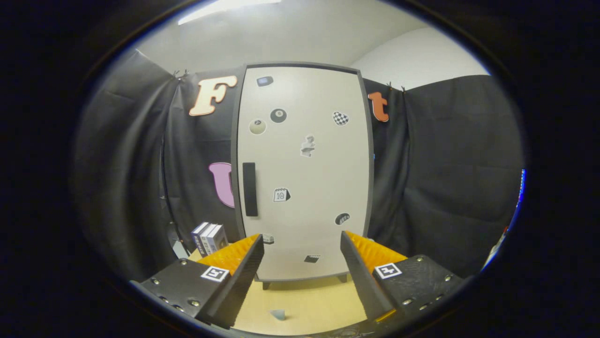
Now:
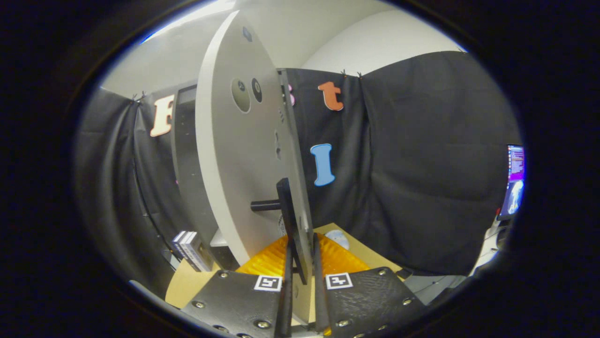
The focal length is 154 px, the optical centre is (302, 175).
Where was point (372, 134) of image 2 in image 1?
[411, 150]
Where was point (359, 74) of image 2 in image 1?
[403, 88]
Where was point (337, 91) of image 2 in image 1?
[384, 102]
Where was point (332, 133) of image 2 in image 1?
[376, 143]
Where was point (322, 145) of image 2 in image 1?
hidden
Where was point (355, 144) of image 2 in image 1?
[395, 157]
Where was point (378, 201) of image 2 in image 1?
[405, 216]
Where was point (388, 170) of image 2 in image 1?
[421, 186]
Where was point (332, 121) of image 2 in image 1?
[377, 132]
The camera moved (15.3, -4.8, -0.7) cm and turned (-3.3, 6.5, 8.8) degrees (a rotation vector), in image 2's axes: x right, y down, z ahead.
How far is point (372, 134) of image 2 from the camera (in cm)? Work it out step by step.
In image 1: (411, 150)
Lens distortion: too large to triangulate
Depth by eye ≈ 105.4 cm
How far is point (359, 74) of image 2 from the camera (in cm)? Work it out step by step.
In image 1: (403, 88)
Lens distortion: too large to triangulate
Depth by eye ≈ 98.3 cm
